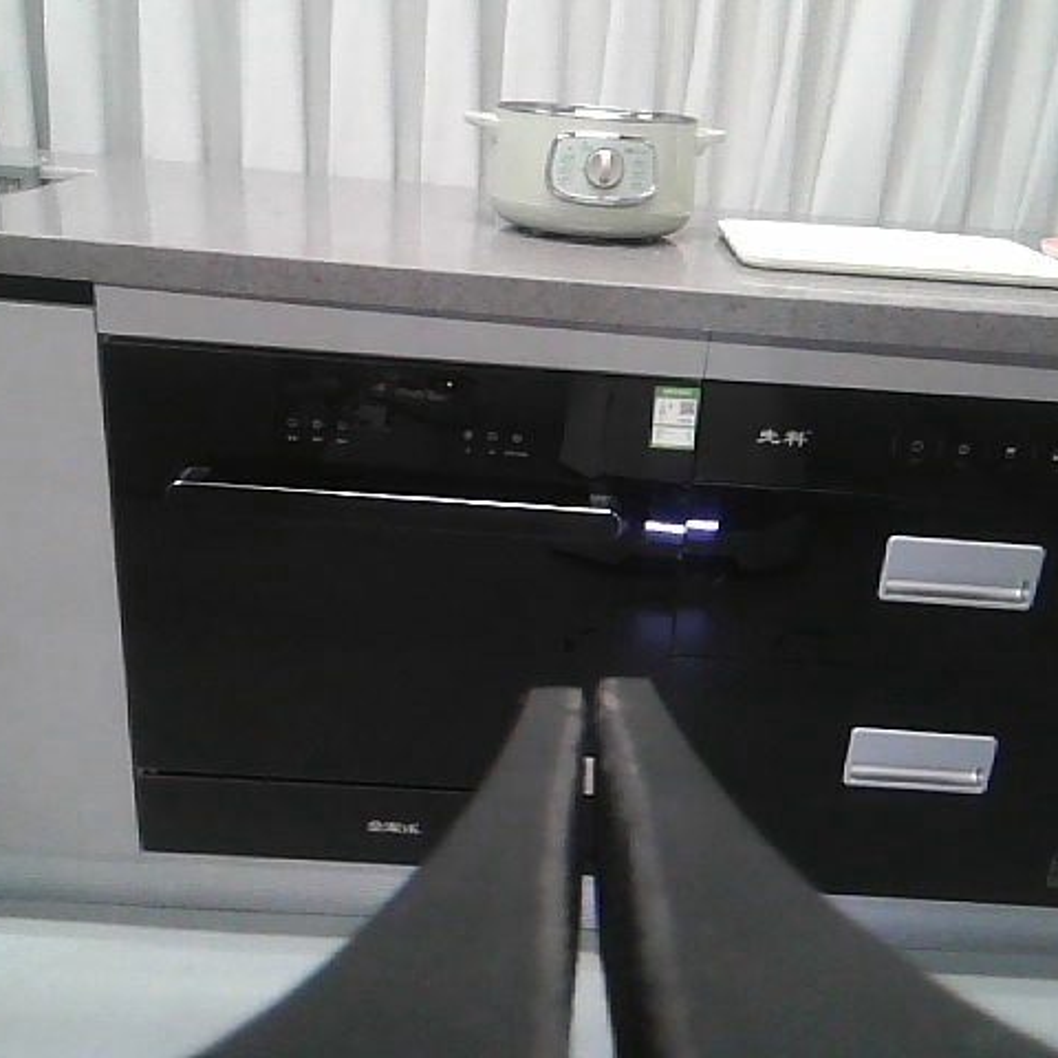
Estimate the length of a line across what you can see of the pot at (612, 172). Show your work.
Actual span ≈ 23.0 cm
Edge pixels: (489, 164), (693, 178)
Span in pixels = sqrt((693 - 489)^2 + (178 - 164)^2) = 204 px
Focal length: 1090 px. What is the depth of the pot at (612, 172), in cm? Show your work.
Depth = focal length * actual span / span in pixels = 1090 * 23.0 / 204 = 122.9 cm
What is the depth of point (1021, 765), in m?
1.229
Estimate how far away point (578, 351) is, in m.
1.035
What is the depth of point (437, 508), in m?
1.095
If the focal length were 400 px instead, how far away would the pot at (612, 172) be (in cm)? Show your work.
Depth = focal length * actual span / span in pixels = 400 * 23.0 / 204 = 45.1 cm
